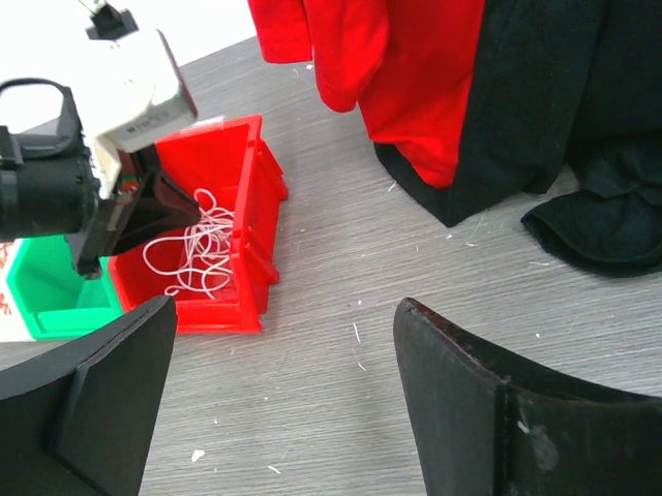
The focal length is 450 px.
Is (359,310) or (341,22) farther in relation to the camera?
(359,310)

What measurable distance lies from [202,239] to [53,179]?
212mm

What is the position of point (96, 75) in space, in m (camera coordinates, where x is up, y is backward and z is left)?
(0.073, -0.180, 0.099)

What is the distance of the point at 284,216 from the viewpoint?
0.422 m

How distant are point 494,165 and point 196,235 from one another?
0.880 ft

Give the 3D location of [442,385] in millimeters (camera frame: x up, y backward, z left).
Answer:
(-32, -105, -25)

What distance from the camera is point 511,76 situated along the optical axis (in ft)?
0.815

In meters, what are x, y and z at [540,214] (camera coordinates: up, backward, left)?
(0.023, -0.325, -0.145)

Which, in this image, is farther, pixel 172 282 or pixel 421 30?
pixel 172 282

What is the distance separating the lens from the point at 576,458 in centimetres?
5.8

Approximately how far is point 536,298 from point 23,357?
1.574 ft

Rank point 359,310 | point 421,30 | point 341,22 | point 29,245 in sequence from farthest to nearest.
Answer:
1. point 29,245
2. point 359,310
3. point 421,30
4. point 341,22

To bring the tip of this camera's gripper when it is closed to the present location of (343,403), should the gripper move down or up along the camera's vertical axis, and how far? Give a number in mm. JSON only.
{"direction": "down", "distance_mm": 91}

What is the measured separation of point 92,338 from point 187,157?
34.8 cm

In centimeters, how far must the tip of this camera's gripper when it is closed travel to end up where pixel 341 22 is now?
18.5

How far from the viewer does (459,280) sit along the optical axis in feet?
1.118

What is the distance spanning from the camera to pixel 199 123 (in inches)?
20.94

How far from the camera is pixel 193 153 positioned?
41.6cm

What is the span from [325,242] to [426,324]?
0.910 feet

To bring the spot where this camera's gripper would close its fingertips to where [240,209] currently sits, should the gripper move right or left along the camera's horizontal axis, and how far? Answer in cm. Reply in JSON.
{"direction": "left", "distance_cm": 5.2}

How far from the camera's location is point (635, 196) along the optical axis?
302mm

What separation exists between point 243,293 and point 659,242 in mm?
270

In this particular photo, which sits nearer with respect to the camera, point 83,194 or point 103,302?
point 83,194

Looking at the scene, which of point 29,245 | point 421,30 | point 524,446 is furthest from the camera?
point 29,245

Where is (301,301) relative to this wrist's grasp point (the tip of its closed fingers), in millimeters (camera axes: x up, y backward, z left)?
(-24, -224, 8)

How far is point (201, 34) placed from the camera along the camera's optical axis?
60.0 centimetres

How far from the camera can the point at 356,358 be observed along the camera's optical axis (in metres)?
0.334
